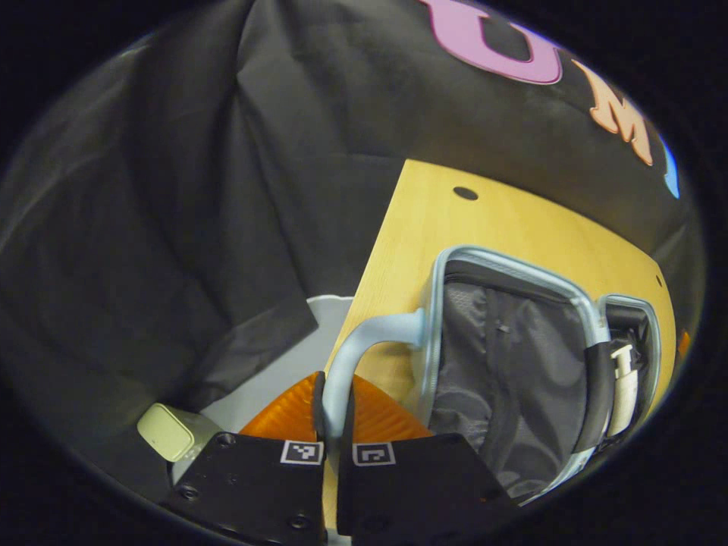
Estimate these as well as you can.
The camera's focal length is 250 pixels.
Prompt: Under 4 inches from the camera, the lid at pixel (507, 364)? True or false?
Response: False.

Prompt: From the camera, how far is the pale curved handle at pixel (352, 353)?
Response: 5.1 inches.

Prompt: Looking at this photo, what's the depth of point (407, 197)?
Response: 15.9 inches.

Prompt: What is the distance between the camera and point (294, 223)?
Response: 25.9 inches.

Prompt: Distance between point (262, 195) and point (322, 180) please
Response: 6.1 inches.

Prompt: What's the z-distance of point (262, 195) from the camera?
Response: 20.5 inches.

